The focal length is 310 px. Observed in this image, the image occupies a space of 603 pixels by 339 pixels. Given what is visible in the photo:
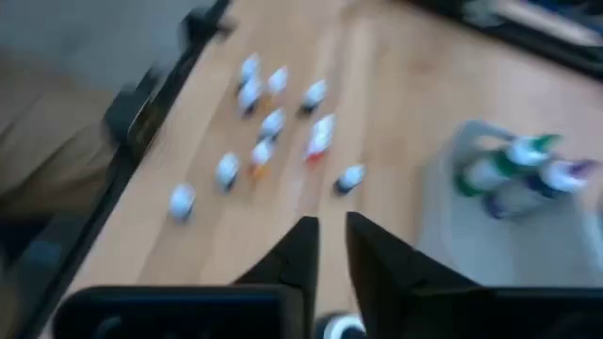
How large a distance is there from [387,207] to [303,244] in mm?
285

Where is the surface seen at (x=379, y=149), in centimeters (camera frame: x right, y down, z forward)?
(9.5, -2.8, 38.3)

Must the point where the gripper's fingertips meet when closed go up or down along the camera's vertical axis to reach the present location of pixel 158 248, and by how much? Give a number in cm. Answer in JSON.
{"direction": "down", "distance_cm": 4.9}

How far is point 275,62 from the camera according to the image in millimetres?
408

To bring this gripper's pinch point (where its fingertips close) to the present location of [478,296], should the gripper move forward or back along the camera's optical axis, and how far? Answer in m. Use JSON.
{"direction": "back", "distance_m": 0.070}

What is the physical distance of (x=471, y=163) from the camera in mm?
368

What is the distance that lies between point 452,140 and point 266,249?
0.228 m

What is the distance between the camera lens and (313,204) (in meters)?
0.325

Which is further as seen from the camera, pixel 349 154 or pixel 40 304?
pixel 349 154

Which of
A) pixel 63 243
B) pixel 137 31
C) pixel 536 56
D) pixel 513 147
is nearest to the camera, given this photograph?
pixel 63 243

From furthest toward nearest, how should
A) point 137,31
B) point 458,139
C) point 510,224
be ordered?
point 137,31 > point 510,224 > point 458,139

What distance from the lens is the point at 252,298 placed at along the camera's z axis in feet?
0.115

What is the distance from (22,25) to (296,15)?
1.387 m

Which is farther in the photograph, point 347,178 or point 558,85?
point 558,85

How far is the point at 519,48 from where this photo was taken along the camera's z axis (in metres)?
0.582

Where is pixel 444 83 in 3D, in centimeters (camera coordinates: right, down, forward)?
(22.1, -13.8, 47.9)

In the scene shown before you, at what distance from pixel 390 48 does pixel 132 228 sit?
0.437 meters

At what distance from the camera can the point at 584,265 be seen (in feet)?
0.938

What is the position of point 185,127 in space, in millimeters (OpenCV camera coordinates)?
(-128, -47, 330)

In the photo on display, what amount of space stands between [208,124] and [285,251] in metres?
0.293

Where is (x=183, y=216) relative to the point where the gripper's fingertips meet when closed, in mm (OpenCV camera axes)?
(-117, 21, 162)

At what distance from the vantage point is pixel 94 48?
4.085ft

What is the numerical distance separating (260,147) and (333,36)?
0.265 metres

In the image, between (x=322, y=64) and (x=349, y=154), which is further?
(x=322, y=64)

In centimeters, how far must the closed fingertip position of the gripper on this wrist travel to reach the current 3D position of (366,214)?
23.6

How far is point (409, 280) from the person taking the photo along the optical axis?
0.061 m

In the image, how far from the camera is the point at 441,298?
0.156ft
